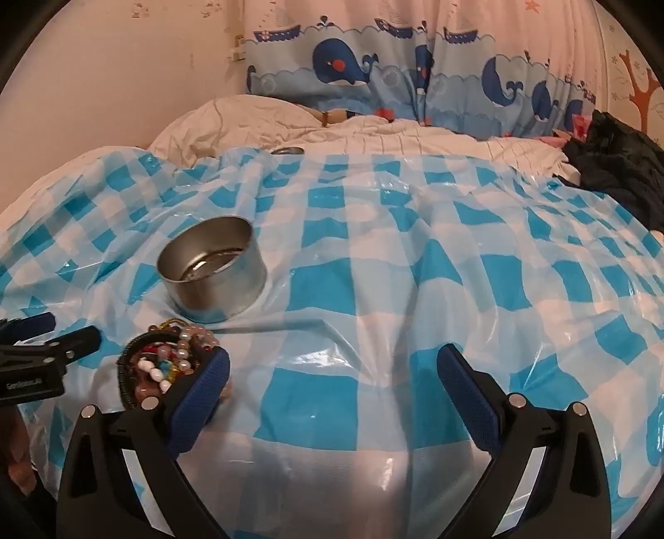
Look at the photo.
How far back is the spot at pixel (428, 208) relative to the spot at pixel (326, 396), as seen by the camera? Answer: 5.4 inches
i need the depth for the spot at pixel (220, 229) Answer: 9.9 inches
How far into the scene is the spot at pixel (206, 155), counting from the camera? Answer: 27.3 inches
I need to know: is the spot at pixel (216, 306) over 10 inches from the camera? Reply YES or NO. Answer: NO
